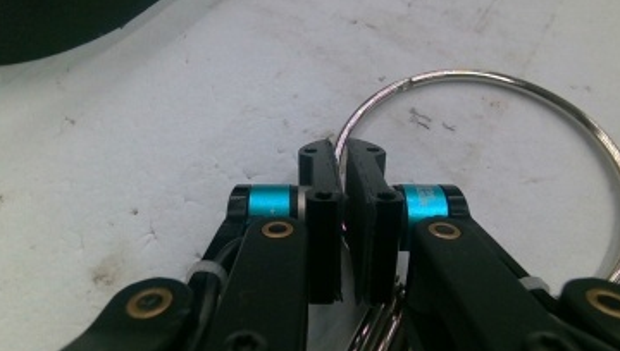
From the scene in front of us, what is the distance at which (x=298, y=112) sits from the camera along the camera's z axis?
0.421ft

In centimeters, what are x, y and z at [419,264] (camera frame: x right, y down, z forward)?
(2.0, 1.6, 6.8)

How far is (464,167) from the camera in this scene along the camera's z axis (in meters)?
0.117

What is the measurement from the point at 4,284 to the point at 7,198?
1.12 inches

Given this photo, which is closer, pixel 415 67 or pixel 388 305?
pixel 388 305

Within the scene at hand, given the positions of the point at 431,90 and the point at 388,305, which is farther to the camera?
the point at 431,90

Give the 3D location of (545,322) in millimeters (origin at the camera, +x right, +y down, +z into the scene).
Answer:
(31, 19, 49)

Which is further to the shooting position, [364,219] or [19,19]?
[19,19]

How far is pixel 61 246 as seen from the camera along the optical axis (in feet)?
0.357

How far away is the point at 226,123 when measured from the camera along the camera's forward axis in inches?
5.01

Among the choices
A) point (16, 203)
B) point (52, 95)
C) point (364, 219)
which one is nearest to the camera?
point (364, 219)

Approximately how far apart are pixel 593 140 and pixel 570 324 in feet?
0.297

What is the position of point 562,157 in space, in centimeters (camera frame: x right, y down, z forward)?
(7.9, -0.6, 11.7)

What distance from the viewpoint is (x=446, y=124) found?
0.124 metres

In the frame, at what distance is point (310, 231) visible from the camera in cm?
7.6

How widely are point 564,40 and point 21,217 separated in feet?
0.650

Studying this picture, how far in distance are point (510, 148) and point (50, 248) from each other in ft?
0.472

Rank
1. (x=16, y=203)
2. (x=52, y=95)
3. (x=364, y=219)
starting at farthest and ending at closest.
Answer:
(x=52, y=95), (x=16, y=203), (x=364, y=219)

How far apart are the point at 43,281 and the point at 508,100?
15.6 cm

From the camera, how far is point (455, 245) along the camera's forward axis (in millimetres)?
65

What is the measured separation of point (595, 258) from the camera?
10.2 cm

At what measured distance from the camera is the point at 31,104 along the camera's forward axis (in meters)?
0.135

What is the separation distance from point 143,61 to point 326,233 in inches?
4.33
